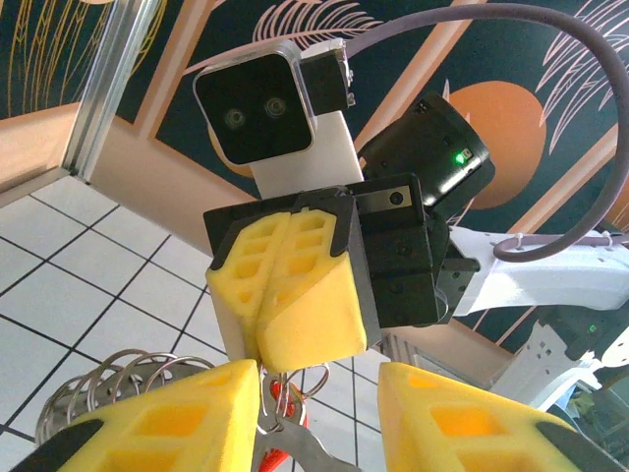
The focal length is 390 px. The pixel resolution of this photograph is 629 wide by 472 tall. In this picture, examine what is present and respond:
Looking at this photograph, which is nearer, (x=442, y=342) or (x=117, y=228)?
(x=117, y=228)

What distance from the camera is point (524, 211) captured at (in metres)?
0.736

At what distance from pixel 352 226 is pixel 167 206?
2.317 ft

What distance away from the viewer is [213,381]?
0.079 m

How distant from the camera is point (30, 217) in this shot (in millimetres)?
548

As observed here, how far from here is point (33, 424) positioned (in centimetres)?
36.6

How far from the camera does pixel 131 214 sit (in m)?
0.678

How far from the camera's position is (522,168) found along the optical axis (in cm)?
69.8

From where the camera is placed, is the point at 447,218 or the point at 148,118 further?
the point at 148,118

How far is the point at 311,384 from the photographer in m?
0.614

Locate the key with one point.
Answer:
[298,432]

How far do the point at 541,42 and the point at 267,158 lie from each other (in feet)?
2.073

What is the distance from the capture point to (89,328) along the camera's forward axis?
471 millimetres

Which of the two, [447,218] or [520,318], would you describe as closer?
[447,218]

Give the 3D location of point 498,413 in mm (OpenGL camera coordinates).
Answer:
(32, -30, -67)

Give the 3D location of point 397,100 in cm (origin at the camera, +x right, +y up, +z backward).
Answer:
(14.4, 23.3, -65.7)

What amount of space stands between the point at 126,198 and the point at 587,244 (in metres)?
0.752

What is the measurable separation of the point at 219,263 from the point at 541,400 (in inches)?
17.67
